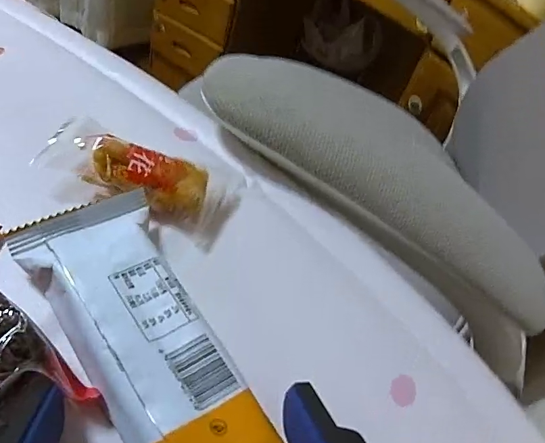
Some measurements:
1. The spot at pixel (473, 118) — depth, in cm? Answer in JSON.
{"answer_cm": 57}
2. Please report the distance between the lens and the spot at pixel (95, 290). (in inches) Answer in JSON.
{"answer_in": 5}
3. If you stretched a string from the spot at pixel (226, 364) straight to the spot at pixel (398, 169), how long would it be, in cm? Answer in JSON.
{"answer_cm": 13}
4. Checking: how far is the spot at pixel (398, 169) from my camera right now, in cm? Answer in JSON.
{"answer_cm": 20}
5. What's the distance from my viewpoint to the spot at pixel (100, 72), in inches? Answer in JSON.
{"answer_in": 9}
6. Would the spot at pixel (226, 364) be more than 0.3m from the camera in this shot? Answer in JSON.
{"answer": false}
